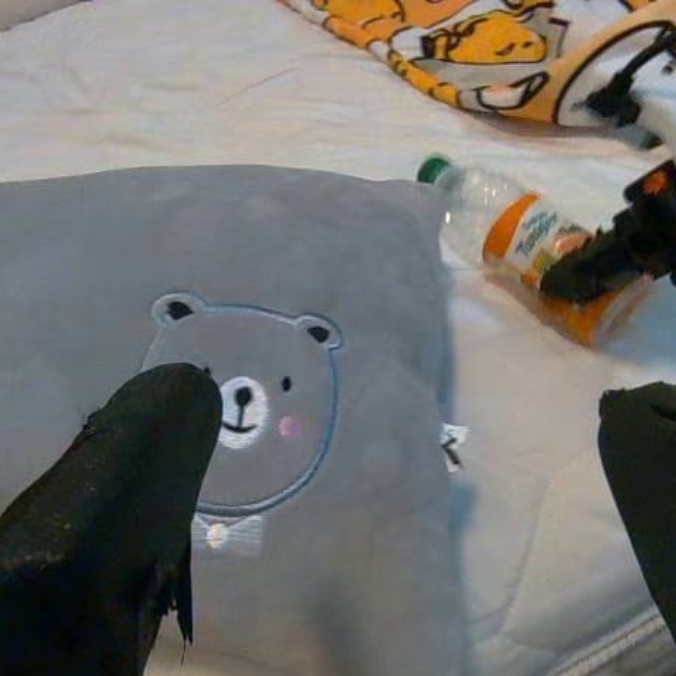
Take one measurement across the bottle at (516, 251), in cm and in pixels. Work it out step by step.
Real size ≈ 6.0 cm
Edges: (493, 282), (551, 206)
Size in the image = √((551 − 493)² + (282 − 206)²) = 96 px
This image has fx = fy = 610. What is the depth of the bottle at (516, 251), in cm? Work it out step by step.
Depth = focal length × real size / size in the image = 610 × 6.0 / 96 = 38.1 cm
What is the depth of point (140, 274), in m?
0.25
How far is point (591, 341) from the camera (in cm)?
36.3
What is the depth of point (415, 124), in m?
0.57
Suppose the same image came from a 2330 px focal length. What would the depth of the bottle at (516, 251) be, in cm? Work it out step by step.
Depth = focal length × real size / size in the image = 2330 × 6.0 / 96 = 145.6 cm
